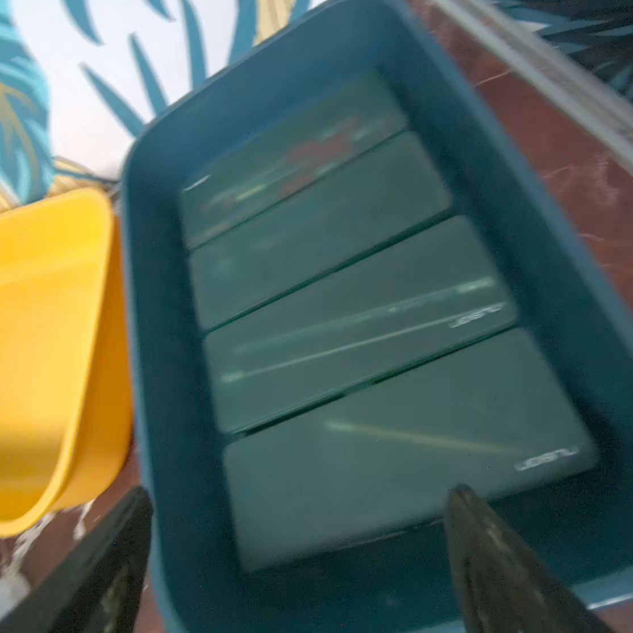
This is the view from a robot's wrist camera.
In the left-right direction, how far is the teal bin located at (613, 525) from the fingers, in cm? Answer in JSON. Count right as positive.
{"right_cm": 12.8}

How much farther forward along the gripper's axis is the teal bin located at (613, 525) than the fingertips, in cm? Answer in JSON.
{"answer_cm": 3.7}

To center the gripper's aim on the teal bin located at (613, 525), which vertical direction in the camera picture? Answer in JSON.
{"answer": "down"}

